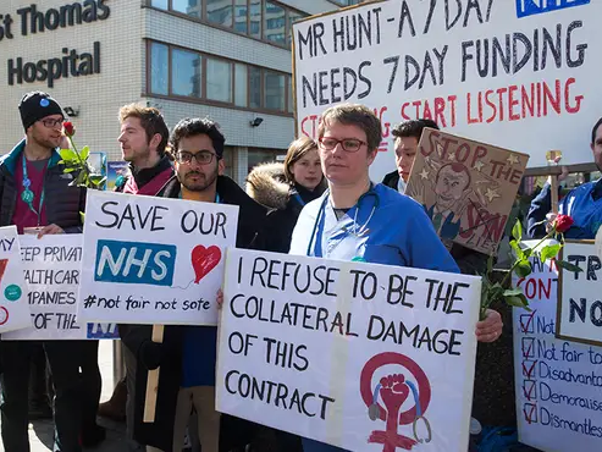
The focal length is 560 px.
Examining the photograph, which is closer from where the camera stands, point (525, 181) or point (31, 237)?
point (31, 237)

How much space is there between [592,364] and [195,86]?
1679cm

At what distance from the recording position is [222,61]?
1924 cm

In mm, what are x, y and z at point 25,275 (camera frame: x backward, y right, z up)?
(-2926, -1489, -267)

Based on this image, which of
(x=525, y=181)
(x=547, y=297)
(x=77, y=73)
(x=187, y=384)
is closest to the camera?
(x=187, y=384)

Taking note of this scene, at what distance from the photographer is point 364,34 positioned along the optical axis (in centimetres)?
399

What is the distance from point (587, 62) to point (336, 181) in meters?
1.95

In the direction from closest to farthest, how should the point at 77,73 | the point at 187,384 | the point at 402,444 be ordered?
1. the point at 402,444
2. the point at 187,384
3. the point at 77,73

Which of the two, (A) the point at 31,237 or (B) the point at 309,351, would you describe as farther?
(A) the point at 31,237

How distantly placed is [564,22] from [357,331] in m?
2.36

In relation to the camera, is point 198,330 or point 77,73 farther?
point 77,73

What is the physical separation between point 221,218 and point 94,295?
25.9 inches

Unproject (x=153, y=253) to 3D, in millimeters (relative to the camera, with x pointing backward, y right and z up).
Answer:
(-2481, -666, -124)

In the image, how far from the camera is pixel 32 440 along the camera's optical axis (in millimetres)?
3715

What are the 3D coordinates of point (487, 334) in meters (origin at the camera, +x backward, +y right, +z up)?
(-1.99, 0.64, -0.37)

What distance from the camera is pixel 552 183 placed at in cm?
334

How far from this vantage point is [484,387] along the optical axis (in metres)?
3.61

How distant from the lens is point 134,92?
53.1 ft

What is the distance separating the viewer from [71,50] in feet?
56.2

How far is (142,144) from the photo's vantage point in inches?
138

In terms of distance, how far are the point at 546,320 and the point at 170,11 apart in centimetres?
1658

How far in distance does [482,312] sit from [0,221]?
271cm

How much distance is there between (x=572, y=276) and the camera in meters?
2.95
